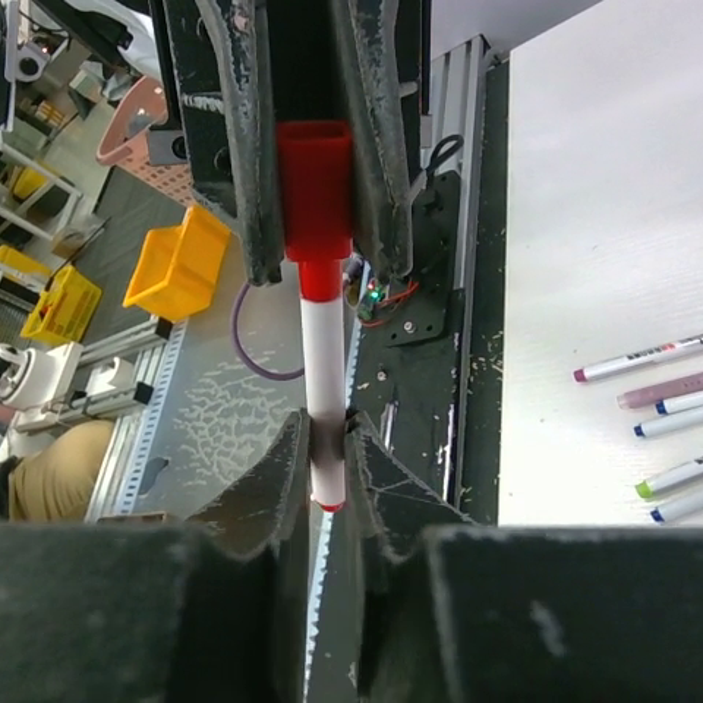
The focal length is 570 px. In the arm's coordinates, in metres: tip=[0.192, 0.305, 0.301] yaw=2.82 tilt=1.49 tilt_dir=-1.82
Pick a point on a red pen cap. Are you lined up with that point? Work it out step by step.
Red pen cap: pixel (314, 186)
Spot straight below the gripper: (636, 584)
Error right in the picture ≈ 0.042 m (as if seen from straight overhead; perspective puts the point's pixel left of the landing spot)
Error up in the picture ≈ 0.009 m
Picture right, in the arm's axes = (cos(yaw), sin(yaw)) = (cos(2.82), sin(2.82)) = (-0.949, 0.316)
Picture up, in the arm's axes = (-sin(yaw), cos(yaw)) = (-0.316, -0.949)
Move = error right × picture right + error up × picture up = 0.042 × (-0.949, 0.316) + 0.009 × (-0.316, -0.949) = (-0.043, 0.005) m
Goal = tip + move = (0.192, 0.305) + (-0.043, 0.005) = (0.149, 0.310) m
Length of the move = √((-0.043)² + 0.005²) = 0.043 m
Lined up (within 0.02 m)? 0.043 ≥ 0.02, so no
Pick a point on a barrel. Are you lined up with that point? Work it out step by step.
Barrel: pixel (325, 344)
Spot straight below the gripper: (636, 584)
Error right in the picture ≈ 0.021 m (as if seen from straight overhead; perspective puts the point's pixel left of the landing spot)
Error up in the picture ≈ 0.001 m
Picture right, in the arm's axes = (cos(yaw), sin(yaw)) = (cos(2.82), sin(2.82)) = (-0.949, 0.316)
Picture up, in the arm's axes = (-sin(yaw), cos(yaw)) = (-0.316, -0.949)
Move = error right × picture right + error up × picture up = 0.021 × (-0.949, 0.316) + 0.001 × (-0.316, -0.949) = (-0.020, 0.006) m
Goal = tip + move = (0.192, 0.305) + (-0.020, 0.006) = (0.172, 0.311) m
Length of the move = √((-0.020)² + 0.006²) = 0.021 m
Lined up (within 0.02 m)? 0.021 ≥ 0.02, so no
